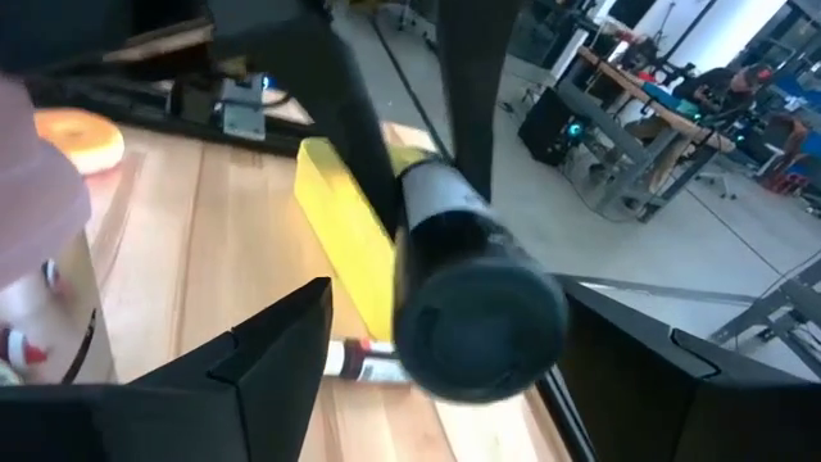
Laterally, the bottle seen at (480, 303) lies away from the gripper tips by 3 mm right.
